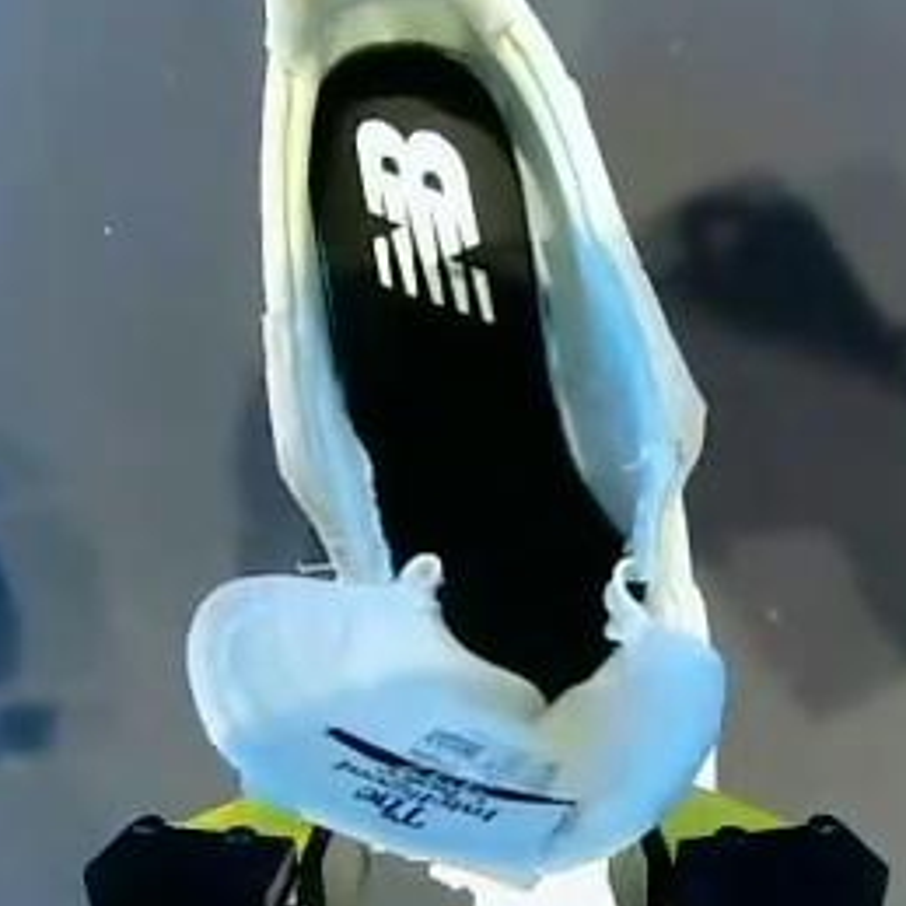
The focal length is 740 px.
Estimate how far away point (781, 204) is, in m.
0.221
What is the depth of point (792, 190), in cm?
22.0
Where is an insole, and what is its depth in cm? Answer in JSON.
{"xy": [414, 176], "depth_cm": 18.5}
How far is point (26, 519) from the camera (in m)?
0.246
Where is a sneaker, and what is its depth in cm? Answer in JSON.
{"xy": [446, 404], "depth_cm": 19.3}
